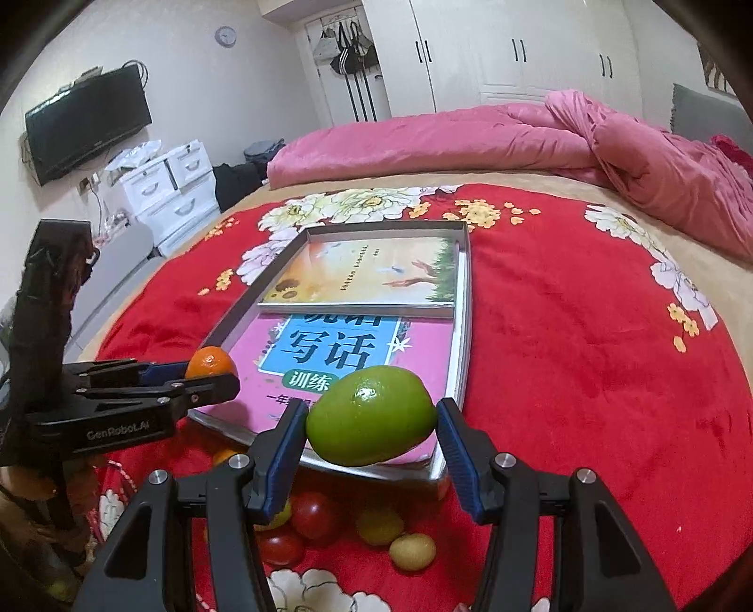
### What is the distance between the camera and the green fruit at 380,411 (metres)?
0.098 metres

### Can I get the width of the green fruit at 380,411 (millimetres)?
48 millimetres

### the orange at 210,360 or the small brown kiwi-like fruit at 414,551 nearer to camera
the small brown kiwi-like fruit

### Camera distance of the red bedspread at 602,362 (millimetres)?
175 millimetres

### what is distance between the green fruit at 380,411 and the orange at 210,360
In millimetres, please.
141 millimetres

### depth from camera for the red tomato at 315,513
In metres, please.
0.137 metres

